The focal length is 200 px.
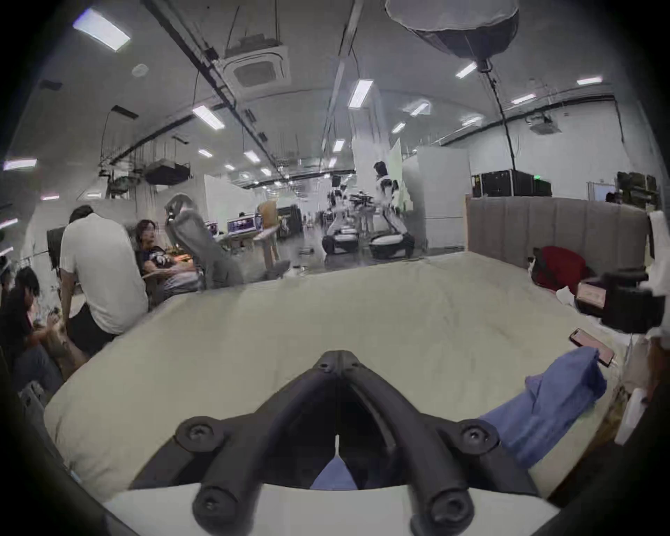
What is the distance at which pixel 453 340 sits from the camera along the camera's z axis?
0.409 metres

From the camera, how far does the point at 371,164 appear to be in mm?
5405

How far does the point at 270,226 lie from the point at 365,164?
4.751m

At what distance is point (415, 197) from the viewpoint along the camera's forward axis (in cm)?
318.2

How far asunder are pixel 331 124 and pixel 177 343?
7.703 meters

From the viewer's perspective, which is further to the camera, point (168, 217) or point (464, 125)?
point (464, 125)

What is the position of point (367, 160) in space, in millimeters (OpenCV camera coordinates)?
(981, -3267, 5383)

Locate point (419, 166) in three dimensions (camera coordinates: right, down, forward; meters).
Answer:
(1.345, -1.636, 2.728)

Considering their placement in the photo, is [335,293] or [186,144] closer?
[335,293]

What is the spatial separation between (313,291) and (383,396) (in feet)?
2.601

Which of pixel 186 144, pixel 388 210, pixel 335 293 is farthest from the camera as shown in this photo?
pixel 186 144

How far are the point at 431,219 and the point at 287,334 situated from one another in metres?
3.107

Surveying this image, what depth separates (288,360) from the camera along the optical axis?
1.409 ft

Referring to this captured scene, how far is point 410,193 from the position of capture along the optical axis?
10.972 ft

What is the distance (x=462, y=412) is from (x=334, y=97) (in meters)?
6.331

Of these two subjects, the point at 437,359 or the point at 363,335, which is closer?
the point at 437,359

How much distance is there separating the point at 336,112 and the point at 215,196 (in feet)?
17.095

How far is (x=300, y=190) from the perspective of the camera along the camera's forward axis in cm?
739.9

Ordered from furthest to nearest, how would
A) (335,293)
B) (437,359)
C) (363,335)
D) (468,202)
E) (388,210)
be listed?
(388,210) > (468,202) > (335,293) > (363,335) > (437,359)

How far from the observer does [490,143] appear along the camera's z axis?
14.775 feet

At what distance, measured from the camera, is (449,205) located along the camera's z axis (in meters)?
2.849

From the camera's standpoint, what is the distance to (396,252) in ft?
9.701

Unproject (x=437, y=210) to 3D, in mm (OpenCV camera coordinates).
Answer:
(1673, -954, 2890)
